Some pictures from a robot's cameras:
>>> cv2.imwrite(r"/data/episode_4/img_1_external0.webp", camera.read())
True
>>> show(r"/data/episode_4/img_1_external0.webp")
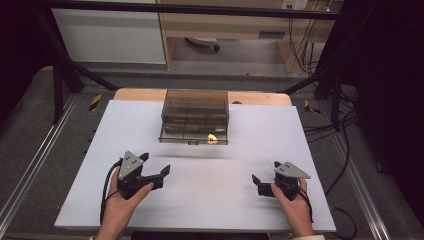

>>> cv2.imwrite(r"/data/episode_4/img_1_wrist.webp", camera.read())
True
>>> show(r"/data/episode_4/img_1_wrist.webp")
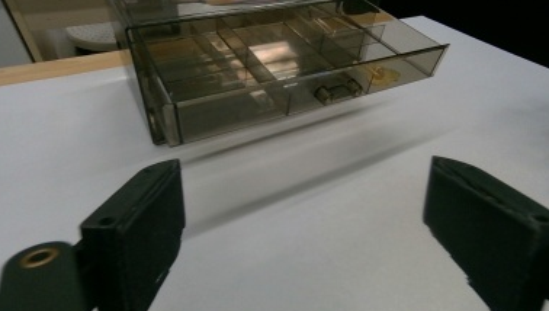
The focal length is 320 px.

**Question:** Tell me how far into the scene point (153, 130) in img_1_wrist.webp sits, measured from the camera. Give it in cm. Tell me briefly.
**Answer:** Estimated at 26.8 centimeters.

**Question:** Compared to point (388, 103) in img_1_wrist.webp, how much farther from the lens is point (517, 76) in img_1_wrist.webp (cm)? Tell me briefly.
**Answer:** Point (517, 76) in img_1_wrist.webp is farther by 7.3 centimeters.

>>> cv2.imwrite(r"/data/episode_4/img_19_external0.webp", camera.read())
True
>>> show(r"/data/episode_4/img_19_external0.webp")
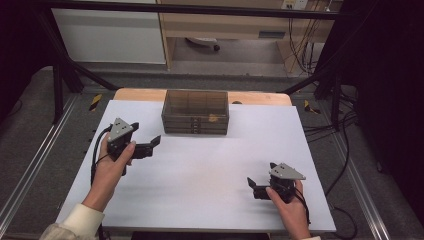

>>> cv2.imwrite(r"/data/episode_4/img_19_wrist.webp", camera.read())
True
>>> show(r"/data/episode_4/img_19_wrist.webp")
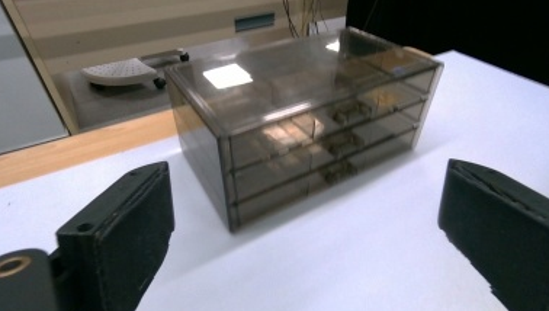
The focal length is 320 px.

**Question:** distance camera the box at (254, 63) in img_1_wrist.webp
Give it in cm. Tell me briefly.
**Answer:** About 28.1 centimeters from the camera.

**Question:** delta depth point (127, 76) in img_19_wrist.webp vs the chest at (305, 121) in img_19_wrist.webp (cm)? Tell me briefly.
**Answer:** I'd say 138.6 centimeters.

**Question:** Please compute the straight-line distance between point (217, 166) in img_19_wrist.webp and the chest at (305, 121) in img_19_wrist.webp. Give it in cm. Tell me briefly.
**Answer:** About 7.6 centimeters apart.

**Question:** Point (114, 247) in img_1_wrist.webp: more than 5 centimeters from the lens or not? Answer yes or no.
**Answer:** Yes.

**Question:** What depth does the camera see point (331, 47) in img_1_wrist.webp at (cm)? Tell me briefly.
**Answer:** About 31.4 centimeters.

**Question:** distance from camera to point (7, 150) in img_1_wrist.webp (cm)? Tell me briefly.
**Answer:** Around 26.6 centimeters.

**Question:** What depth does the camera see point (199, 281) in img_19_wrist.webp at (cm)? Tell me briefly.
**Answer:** It's roughly 24.0 centimeters from the lens.

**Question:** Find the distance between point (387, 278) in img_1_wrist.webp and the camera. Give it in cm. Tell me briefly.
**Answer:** Its depth is about 20.1 centimeters.

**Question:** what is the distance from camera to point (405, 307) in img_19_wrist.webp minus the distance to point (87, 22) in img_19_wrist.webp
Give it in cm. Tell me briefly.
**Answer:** -91.2 centimeters.

